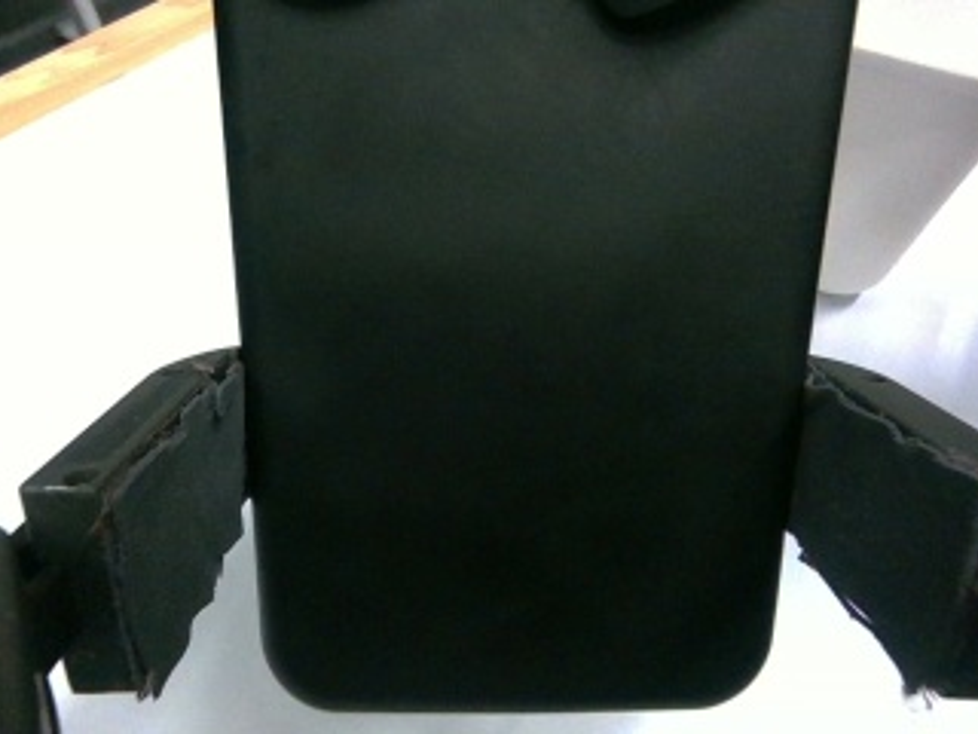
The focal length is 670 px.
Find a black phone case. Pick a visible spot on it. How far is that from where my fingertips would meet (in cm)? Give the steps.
Where the fingertips would meet: pixel (505, 412), depth ≈ 11.4 cm
Black phone case: pixel (533, 169), depth ≈ 8.2 cm
Forward = object depth - fingertip depth = 8.2 - 11.4 = -3.2 cm
Right of the fingertips ≈ 0.1 cm
Down from the fingertips ≈ -3.2 cm
Total distance = √(forward² + right² + down²) = √((-3.2)² + 0.1² + (-3.2)²) = 4.5 cm
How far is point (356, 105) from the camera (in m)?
0.081
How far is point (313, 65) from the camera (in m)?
0.080
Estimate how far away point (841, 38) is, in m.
0.078
